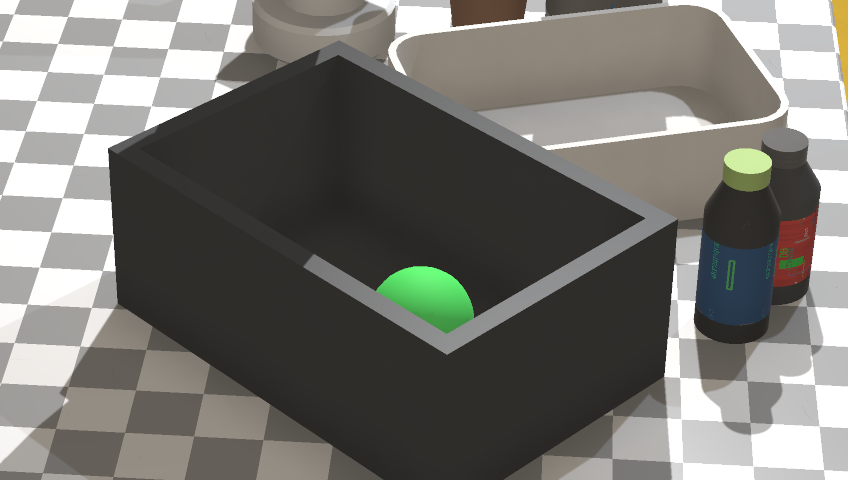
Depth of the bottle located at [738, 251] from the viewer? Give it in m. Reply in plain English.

The depth is 1.60 meters.

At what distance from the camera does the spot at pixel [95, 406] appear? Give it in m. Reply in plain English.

1.57 meters from the camera.

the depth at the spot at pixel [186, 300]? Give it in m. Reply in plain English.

It's 1.60 meters away.

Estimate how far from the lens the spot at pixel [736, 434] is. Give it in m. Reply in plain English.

I'd say 1.56 meters.

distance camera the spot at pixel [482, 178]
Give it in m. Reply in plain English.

The camera is 1.64 meters from the spot at pixel [482, 178].

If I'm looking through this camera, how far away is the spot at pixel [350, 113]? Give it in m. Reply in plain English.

The camera is 1.72 meters from the spot at pixel [350, 113].

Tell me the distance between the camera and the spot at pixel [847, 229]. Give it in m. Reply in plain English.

1.75 meters.

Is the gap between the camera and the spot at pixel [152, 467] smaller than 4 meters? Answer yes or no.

yes

